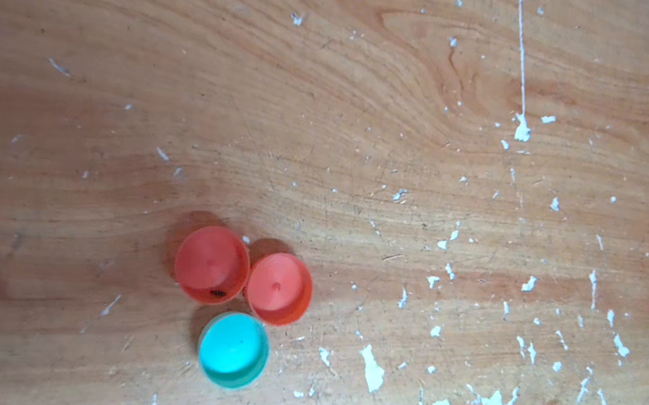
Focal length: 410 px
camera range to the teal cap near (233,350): 0.146 m
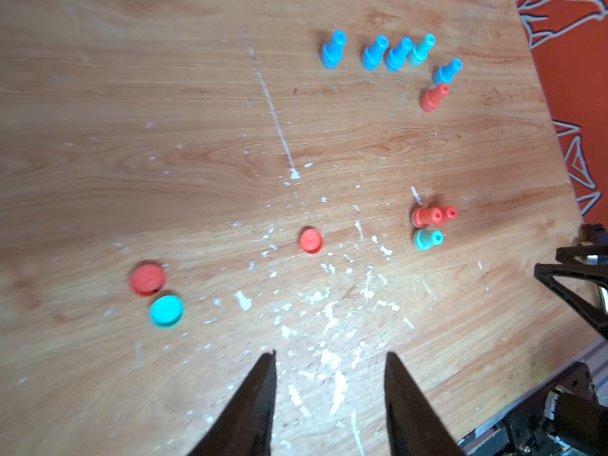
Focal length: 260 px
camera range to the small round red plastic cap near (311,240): 0.294 m
